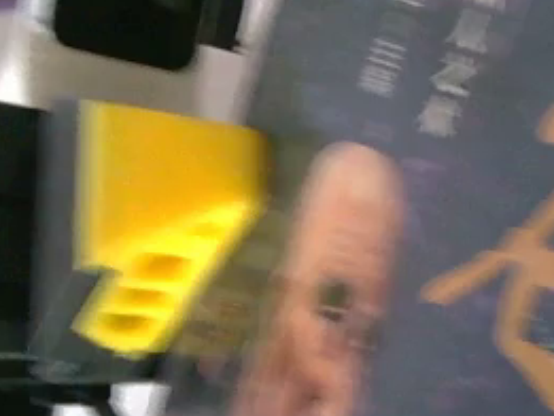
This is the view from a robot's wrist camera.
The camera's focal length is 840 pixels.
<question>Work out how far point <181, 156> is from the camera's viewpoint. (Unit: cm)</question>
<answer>Approximately 16.3 centimeters</answer>
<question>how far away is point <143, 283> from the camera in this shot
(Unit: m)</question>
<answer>Approximately 0.170 meters</answer>
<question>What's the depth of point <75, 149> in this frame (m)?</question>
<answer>Approximately 0.177 meters</answer>
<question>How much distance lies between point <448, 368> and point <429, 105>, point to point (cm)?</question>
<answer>Approximately 3.6 centimeters</answer>
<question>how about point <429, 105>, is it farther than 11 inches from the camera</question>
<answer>Nope</answer>
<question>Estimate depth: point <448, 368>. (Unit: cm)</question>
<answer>Approximately 9.5 centimeters</answer>
